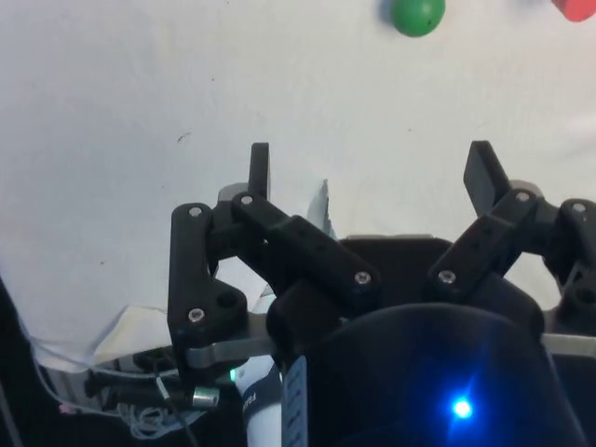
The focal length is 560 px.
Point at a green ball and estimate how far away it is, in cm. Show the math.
Pixel: (414, 18)
Opposite edges: (391, 18), (440, 18)
Apparent size = 440 - 391 = 49 px
True size ≈ 3.8 cm
Depth = focal length × true size / apparent size = 560 × 3.8 / 49 = 43.4 cm
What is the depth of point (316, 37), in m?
0.49
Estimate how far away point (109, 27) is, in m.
0.47
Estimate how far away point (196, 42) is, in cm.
48.2
